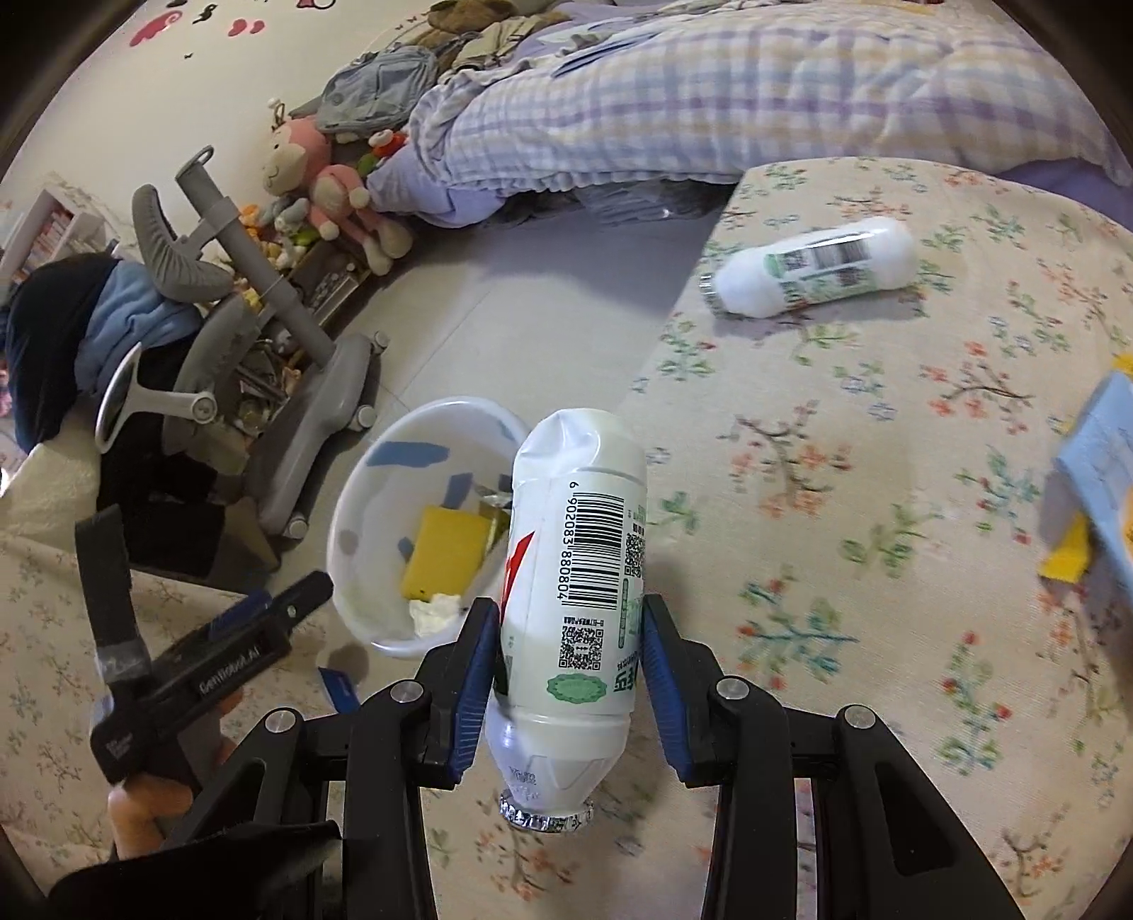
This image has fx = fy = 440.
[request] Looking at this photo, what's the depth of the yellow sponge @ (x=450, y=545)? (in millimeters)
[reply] 357
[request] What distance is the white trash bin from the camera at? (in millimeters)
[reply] 356
